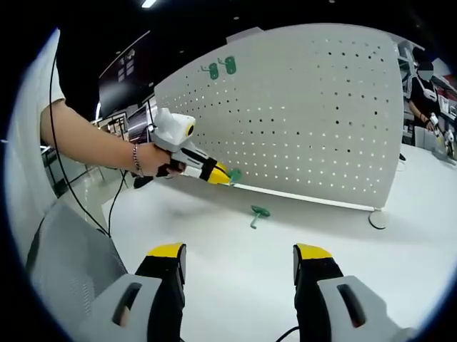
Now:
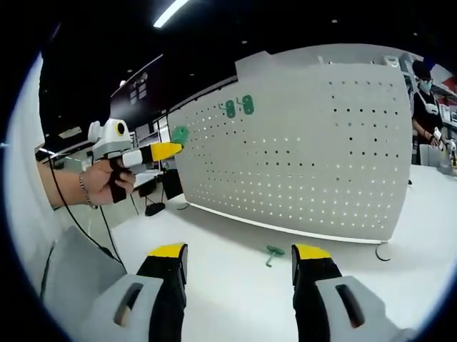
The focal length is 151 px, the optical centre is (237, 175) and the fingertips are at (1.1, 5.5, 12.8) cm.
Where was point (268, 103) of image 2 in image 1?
[251, 63]
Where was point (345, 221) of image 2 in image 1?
[334, 183]
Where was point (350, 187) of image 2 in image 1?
[338, 144]
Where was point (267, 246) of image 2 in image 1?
[252, 207]
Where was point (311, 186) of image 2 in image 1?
[297, 143]
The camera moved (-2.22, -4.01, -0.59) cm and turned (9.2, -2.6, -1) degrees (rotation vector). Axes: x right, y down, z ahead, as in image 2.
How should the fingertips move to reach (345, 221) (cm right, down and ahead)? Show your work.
In image 1: (334, 183)
Lens distortion: too large to triangulate
Depth by eye ≈ 25.6 cm
Right of the camera ≈ 23.5 cm
Down from the camera ≈ 10.2 cm
From the fingertips = (right, down, depth) - fingertips = (23.5, 10.2, 25.6) - (1.1, 5.5, 12.8) = (22.4, 4.7, 12.8) cm
Between the fingers? no
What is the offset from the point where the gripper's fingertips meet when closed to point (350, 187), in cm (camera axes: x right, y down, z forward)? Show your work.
In image 1: (338, 144)
Lens distortion: too large to triangulate
Depth by eye ≈ 23.4 cm
Right of the camera ≈ 22.0 cm
Down from the camera ≈ 2.3 cm
From the fingertips = (right, down, depth) - fingertips = (22.0, 2.3, 23.4) - (1.1, 5.5, 12.8) = (20.9, -3.2, 10.6) cm
Between the fingers? no
